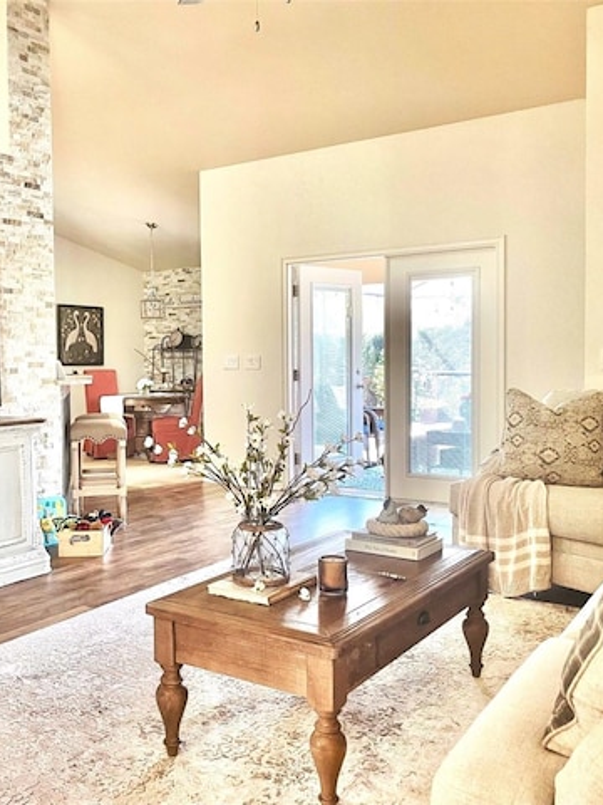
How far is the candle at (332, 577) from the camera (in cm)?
227.3
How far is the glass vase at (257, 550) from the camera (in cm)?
231.4
